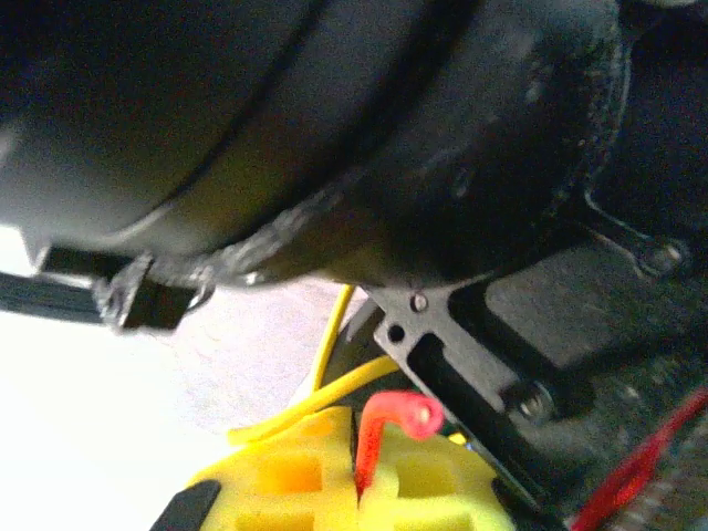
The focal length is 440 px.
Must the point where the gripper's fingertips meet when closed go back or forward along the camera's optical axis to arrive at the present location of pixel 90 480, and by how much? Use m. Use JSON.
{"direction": "forward", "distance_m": 0.222}

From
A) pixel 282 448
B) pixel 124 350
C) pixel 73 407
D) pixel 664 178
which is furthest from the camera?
pixel 124 350

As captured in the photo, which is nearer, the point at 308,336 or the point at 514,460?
the point at 514,460

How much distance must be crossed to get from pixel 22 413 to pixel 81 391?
1.67 inches

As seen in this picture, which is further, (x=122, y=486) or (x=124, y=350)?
(x=124, y=350)

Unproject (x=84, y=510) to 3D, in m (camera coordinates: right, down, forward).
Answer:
(-0.187, 0.172, 0.304)

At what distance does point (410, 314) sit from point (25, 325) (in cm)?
43.0

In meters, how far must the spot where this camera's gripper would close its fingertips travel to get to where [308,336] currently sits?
0.301

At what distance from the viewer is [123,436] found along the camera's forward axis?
1.093 feet

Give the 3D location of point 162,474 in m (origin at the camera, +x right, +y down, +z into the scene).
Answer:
(-0.139, 0.154, 0.321)

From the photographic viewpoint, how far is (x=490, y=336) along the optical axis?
0.061m

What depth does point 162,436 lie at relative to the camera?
13.21 inches

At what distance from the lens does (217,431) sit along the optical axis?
34.0 centimetres

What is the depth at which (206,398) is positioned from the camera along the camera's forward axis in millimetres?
354

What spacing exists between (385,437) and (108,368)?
357 millimetres

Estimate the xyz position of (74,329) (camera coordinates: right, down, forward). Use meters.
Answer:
(-0.241, 0.055, 0.379)

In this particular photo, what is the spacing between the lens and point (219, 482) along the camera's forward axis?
2.50 inches

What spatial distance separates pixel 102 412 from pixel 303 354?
0.165 meters

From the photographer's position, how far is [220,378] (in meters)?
0.364

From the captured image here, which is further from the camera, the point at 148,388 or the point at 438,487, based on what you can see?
the point at 148,388

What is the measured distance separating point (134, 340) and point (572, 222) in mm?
394

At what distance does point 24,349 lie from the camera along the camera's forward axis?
367 millimetres

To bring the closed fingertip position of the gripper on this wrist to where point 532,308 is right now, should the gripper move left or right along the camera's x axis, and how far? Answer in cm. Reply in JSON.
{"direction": "right", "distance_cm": 2.3}

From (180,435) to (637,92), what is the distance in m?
0.363

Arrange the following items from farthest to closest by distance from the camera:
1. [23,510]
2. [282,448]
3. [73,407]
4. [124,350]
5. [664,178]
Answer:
[124,350] > [73,407] > [23,510] > [282,448] > [664,178]

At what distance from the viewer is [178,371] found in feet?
1.198

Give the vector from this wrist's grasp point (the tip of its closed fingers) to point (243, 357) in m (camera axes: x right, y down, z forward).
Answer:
(-0.092, 0.043, 0.282)
